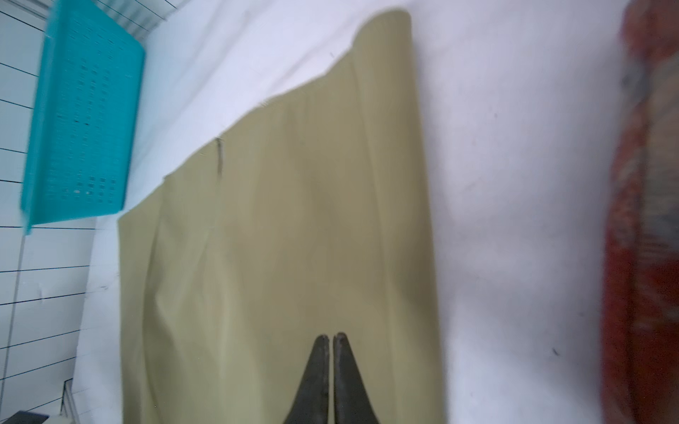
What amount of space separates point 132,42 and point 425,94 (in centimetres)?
51.1

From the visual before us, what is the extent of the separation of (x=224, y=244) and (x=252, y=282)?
48mm

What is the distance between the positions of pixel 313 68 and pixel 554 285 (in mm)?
178

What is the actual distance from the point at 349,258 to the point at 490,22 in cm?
12.8

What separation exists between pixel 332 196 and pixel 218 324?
140mm

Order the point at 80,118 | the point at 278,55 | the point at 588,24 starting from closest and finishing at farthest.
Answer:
the point at 588,24 → the point at 278,55 → the point at 80,118

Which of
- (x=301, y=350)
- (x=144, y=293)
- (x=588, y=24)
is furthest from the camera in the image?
(x=144, y=293)

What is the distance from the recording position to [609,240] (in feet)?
0.28

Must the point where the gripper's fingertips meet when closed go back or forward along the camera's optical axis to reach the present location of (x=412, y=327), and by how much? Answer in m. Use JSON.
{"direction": "forward", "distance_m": 0.026}

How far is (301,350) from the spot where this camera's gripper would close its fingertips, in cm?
6.6

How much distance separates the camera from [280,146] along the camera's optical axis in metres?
0.17

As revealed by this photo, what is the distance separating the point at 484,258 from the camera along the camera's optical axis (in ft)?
0.35

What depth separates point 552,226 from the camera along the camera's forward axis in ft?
0.31

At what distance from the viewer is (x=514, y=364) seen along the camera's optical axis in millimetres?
98

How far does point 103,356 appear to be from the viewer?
40.5 cm

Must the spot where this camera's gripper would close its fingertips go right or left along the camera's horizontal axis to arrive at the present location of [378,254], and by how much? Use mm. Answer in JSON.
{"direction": "right", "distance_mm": 26}

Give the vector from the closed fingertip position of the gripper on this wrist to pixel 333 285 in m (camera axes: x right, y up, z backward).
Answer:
(0.001, 0.010, -0.045)

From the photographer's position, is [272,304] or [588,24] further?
[272,304]

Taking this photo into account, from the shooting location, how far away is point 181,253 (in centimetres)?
24.8

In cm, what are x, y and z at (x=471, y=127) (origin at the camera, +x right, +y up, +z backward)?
(6.7, 3.7, -11.3)

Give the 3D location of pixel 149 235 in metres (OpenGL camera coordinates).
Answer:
(-0.236, -0.029, -0.310)

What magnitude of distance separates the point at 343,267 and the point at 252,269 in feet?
0.25

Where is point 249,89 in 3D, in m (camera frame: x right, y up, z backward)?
(-0.074, 0.105, -0.218)

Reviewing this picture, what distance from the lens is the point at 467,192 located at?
0.11 meters

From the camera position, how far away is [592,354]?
0.09m

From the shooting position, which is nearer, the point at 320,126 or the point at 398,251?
the point at 398,251

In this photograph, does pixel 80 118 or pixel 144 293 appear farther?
pixel 80 118
